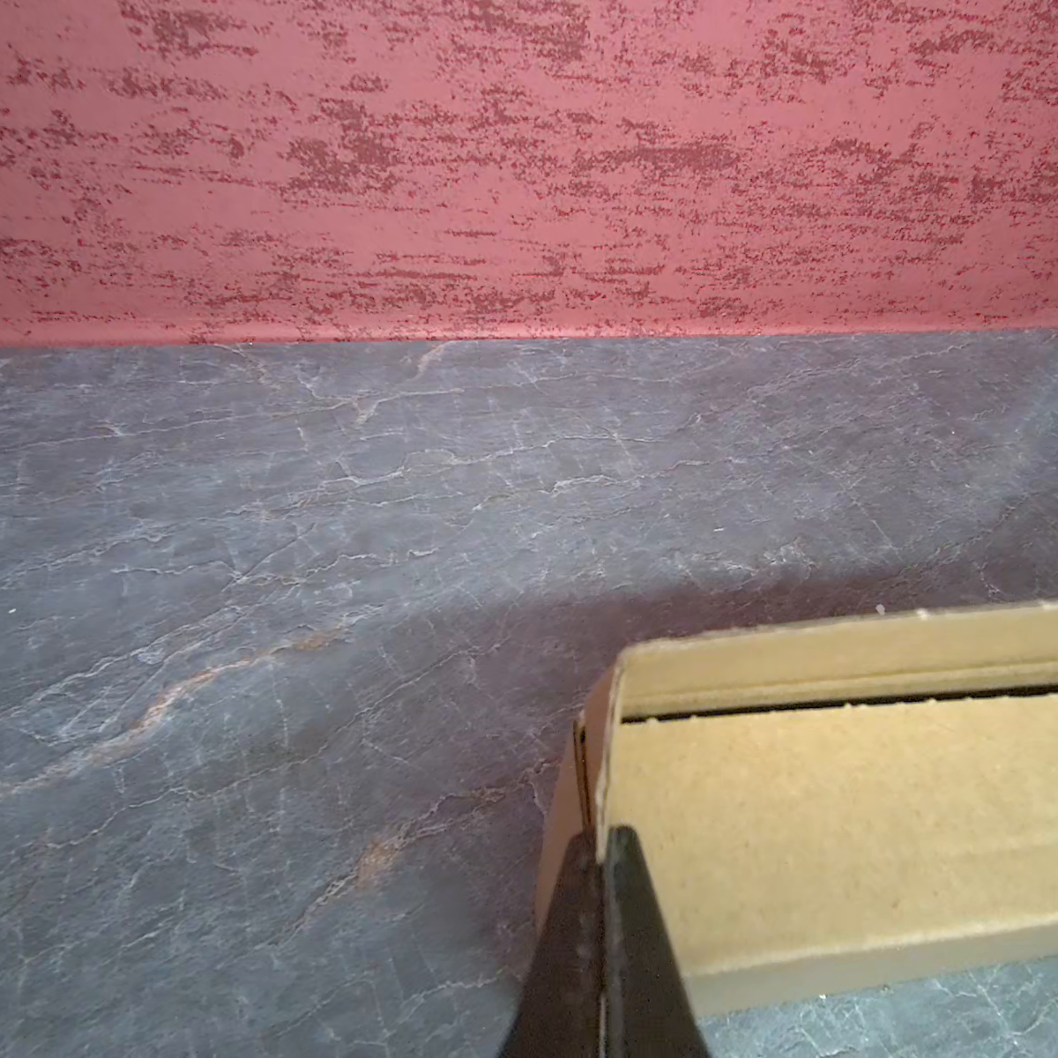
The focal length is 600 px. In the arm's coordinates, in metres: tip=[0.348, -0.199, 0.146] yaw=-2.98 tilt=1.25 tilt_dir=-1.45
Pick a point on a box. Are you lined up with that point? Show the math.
Box: pixel (911, 795)
Where the gripper would land, going straight down: (544, 1021)
Offset right in the image ≈ 0.060 m
Offset up in the image ≈ 0.014 m
Image right, in the arm's axes = (cos(yaw), sin(yaw)) = (cos(-2.98), sin(-2.98)) = (-0.987, -0.161)
Image up, in the arm's axes = (-sin(yaw), cos(yaw)) = (0.161, -0.987)
Move = offset right × image right + offset up × image up = 0.060 × (-0.987, -0.161) + 0.014 × (0.161, -0.987) = (-0.057, -0.023) m
Target = tip + move = (0.348, -0.199) + (-0.057, -0.023) = (0.291, -0.222) m
Length of the move = √((-0.057)² + (-0.023)²) = 0.061 m
Lined up (within 0.02 m)? 0.061 ≥ 0.02, so no
